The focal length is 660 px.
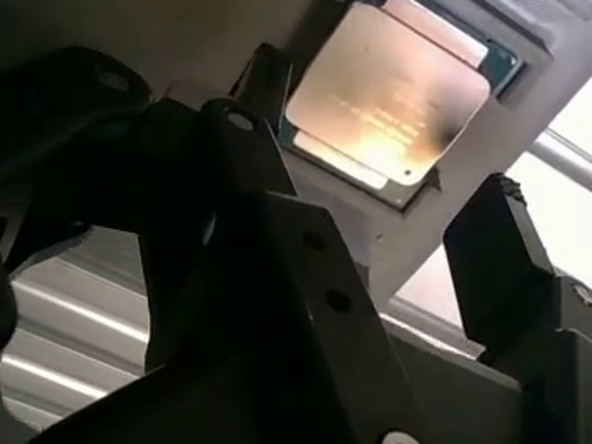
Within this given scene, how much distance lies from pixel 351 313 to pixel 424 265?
0.15 meters

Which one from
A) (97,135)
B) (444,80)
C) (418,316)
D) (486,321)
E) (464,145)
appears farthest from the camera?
(418,316)

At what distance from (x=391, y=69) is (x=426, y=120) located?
0.056 ft

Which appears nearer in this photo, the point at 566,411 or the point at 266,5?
the point at 566,411

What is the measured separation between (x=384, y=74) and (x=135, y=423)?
114 millimetres

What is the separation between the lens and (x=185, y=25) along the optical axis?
0.17 metres

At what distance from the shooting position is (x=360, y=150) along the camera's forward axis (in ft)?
0.56

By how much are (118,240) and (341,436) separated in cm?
16.4

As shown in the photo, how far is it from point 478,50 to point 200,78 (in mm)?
74

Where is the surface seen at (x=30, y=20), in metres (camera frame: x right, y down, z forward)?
(-0.068, -0.052, 0.172)

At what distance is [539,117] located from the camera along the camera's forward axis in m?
0.18

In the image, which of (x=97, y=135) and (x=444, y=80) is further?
(x=444, y=80)

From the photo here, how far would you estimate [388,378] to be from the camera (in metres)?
0.07

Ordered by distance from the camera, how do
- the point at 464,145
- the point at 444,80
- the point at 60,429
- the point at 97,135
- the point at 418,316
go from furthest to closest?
1. the point at 418,316
2. the point at 464,145
3. the point at 444,80
4. the point at 97,135
5. the point at 60,429

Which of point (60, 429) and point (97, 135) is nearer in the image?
point (60, 429)

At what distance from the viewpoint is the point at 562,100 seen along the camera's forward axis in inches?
6.84

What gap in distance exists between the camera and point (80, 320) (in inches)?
9.73

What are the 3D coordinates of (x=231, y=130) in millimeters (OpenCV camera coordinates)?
(-11, -16, 112)

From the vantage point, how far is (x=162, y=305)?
10.2 centimetres

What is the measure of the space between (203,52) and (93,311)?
4.47 inches

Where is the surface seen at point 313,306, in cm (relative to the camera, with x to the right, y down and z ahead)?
(0.2, 1.0, 7.6)

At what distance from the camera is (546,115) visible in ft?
0.58

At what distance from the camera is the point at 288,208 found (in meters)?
0.09
